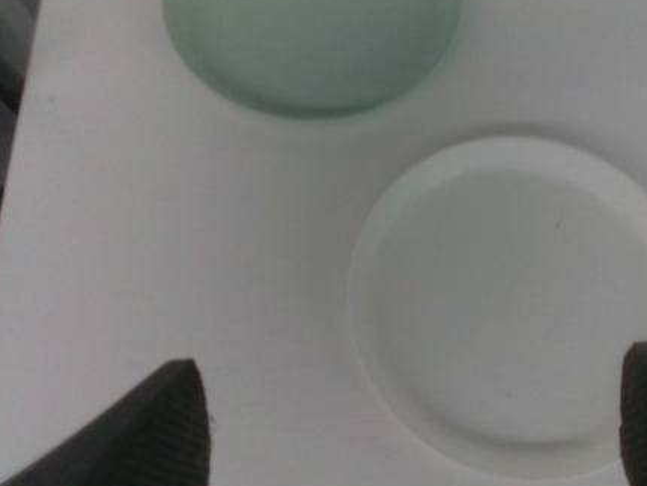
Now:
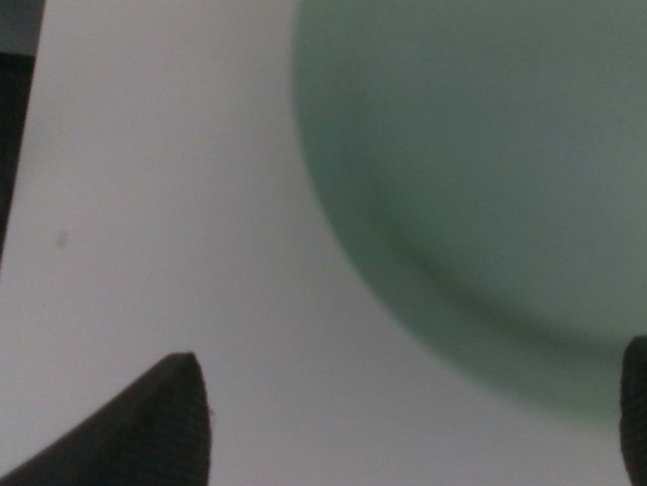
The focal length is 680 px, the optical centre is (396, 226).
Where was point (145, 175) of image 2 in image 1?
[88, 81]
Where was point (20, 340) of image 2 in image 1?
[25, 161]
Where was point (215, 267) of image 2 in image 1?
[126, 118]
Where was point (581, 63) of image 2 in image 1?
[301, 10]
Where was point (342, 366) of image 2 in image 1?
[194, 156]
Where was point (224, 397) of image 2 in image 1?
[134, 176]
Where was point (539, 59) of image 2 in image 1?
[281, 11]
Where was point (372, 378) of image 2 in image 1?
[210, 159]
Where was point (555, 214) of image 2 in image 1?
[295, 75]
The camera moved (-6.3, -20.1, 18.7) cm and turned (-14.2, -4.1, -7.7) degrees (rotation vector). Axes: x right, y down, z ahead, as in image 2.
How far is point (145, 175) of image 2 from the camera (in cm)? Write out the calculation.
In image 1: (88, 81)
Lens distortion: small
Corrected for the turn = (88, 81) rotated by (14.2, 4.1, 7.7) degrees = (154, -142)
Disparity in y = -142 − 175 = -317 px
Pixels from centre = -142 − 226 = -368 px
Depth = (focal length × move down − pixels from centre × move ahead) / disparity = (680 × (-20.1) − (-368) × 18.7) / (-317) = (-13668 − (-6881.6)) / (-317) = -6786.4 / (-317) = 21.4 cm
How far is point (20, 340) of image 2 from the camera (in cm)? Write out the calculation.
In image 1: (25, 161)
Lens distortion: small
Corrected for the turn = (25, 161) rotated by (14.2, 4.1, 7.7) degrees = (88, -60)
Disparity in y = -60 − 340 = -400 px
Pixels from centre = -60 − 226 = -286 px
Depth = (focal length × move down − pixels from centre × move ahead) / disparity = (680 × (-20.1) − (-286) × 18.7) / (-400) = (-13668 − (-5348.2)) / (-400) = -8319.8 / (-400) = 20.8 cm
